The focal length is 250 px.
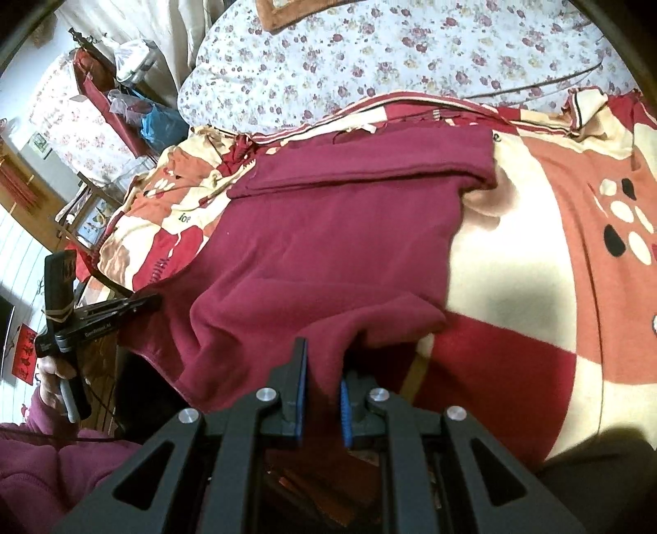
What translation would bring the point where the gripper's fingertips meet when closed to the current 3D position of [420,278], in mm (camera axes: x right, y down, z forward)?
(79, -39, 54)

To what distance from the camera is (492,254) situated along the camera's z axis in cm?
16.8

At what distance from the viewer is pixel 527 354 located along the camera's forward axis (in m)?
0.123

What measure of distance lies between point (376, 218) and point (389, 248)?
0.040 m

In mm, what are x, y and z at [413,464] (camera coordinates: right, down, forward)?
(24, 45, 47)

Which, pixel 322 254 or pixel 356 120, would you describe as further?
pixel 356 120

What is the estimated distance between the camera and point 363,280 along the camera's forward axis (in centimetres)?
21.2

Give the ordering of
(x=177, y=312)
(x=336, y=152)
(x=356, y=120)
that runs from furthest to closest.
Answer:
(x=356, y=120)
(x=336, y=152)
(x=177, y=312)

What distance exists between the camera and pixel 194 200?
0.573m

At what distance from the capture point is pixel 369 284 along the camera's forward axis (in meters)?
0.208

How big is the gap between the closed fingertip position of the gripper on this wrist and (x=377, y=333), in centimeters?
3.5

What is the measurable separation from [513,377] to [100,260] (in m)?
0.881

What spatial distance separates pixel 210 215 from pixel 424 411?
0.469 metres

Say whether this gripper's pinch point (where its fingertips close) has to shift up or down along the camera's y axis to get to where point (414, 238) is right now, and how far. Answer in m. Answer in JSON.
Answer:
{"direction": "up", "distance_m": 0.072}

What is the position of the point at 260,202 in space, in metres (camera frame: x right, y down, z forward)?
(-0.084, -0.118, 0.359)

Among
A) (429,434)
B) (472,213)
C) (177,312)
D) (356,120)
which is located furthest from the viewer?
(356,120)

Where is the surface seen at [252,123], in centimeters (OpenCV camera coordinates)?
(-18.7, -45.6, 60.7)

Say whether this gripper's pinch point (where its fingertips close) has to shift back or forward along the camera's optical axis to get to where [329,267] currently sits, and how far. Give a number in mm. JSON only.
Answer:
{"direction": "forward", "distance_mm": 107}

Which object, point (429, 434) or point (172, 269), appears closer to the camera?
point (429, 434)

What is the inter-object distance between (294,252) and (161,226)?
1.557 ft

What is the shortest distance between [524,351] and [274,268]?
24.5 centimetres

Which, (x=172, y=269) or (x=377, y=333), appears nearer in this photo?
(x=377, y=333)

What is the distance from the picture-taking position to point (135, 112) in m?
0.705

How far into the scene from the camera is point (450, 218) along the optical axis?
18.8cm

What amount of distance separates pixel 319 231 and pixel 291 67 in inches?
20.94

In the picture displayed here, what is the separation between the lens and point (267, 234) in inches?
12.14

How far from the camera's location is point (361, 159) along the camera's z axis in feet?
0.930
